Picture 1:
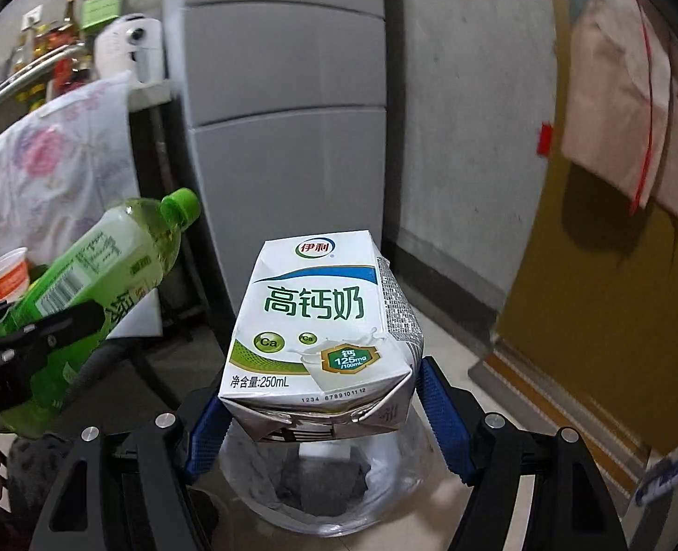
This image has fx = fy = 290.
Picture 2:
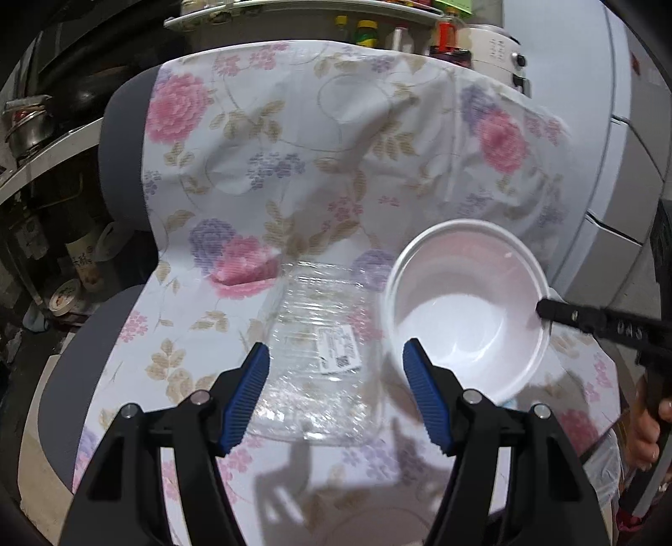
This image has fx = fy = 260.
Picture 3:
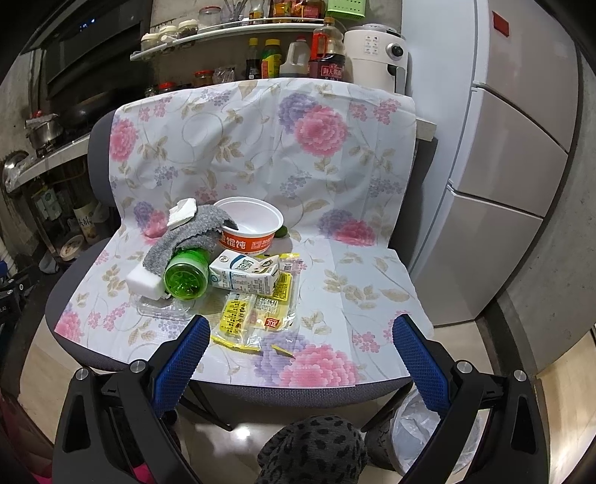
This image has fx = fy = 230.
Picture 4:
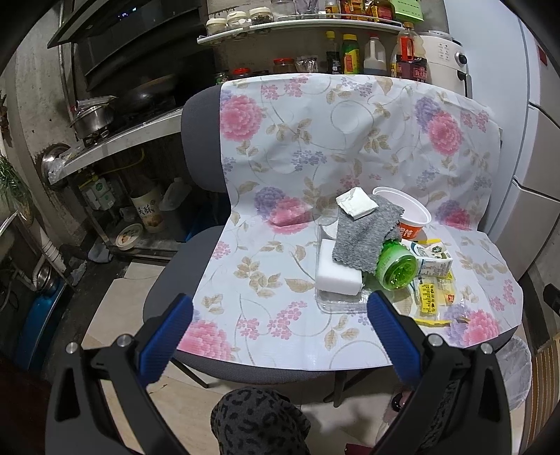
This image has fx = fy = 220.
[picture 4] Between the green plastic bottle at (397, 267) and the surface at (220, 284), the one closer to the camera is the green plastic bottle at (397, 267).
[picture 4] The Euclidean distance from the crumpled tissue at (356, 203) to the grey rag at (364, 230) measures 6.1 cm.
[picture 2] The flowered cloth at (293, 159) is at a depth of 28.8 cm.
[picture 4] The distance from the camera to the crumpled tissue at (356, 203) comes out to 36.6 cm.
